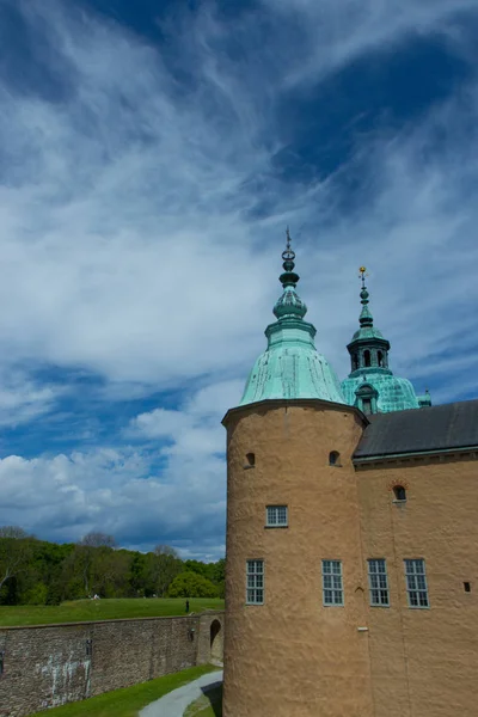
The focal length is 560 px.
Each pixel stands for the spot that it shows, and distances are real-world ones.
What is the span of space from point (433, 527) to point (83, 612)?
33461mm

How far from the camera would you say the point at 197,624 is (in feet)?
140

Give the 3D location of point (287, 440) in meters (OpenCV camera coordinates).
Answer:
(2.12, 3.58, 24.28)

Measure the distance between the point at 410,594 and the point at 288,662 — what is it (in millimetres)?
5499

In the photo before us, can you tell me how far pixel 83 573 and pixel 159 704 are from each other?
46585mm

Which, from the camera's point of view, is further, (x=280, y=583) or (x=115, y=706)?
(x=115, y=706)

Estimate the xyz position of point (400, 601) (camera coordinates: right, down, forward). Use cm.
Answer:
(651, 978, 2233)

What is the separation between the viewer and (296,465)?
78.3 feet

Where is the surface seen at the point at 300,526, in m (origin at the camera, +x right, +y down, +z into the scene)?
(2.55, 6.95, 23.00)

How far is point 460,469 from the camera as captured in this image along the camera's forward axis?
2250 cm

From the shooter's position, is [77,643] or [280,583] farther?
[77,643]

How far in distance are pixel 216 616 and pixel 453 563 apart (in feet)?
95.6

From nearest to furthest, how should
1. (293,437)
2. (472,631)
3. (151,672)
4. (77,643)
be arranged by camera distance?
(472,631) → (293,437) → (77,643) → (151,672)

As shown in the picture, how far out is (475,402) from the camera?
2478cm

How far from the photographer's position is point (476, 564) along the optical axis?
68.9 feet

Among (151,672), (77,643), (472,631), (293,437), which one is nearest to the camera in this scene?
(472,631)

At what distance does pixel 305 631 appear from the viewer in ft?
71.2

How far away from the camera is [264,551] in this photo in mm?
23219

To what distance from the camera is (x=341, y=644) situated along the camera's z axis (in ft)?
71.4

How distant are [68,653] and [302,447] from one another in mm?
17433

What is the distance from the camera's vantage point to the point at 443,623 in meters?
21.1

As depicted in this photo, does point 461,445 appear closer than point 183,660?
Yes

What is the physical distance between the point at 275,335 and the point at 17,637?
19259mm
